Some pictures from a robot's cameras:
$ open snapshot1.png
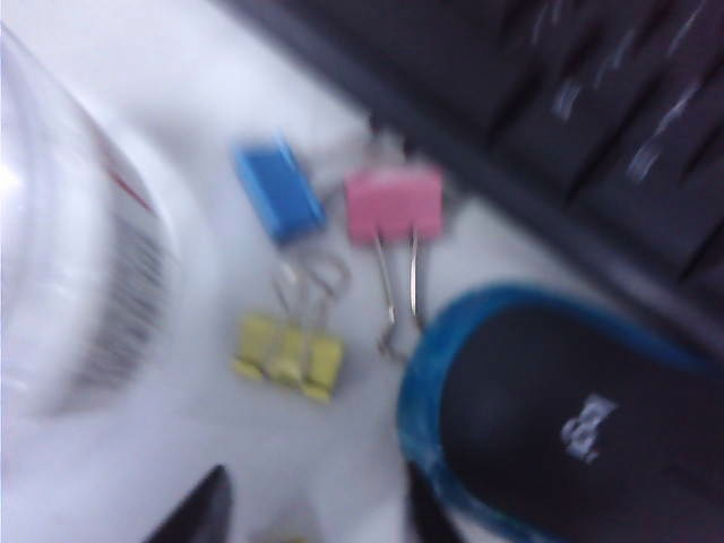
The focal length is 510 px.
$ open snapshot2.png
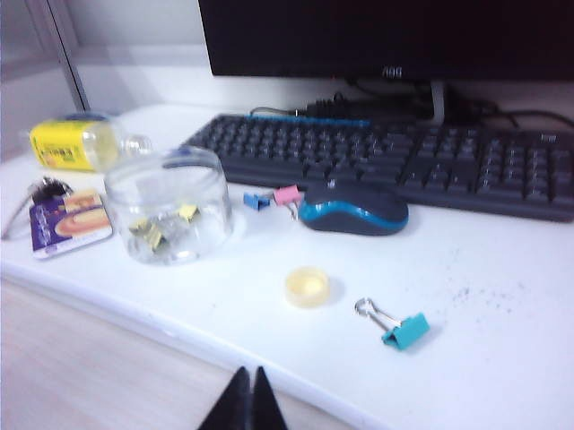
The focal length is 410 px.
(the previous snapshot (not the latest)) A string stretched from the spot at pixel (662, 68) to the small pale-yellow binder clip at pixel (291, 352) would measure 0.116 metres.
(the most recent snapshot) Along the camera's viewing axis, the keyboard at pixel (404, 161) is 0.417 metres out.
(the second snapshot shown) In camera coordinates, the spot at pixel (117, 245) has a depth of 0.378 metres.
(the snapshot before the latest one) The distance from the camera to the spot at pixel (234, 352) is 0.134 metres.
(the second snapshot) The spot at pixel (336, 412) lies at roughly 0.225 metres from the camera.
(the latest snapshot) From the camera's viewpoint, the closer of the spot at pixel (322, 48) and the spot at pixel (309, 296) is the spot at pixel (309, 296).
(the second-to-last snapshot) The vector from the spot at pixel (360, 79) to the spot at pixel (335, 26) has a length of 0.015 metres.
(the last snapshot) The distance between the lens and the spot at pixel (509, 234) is 0.335 metres.
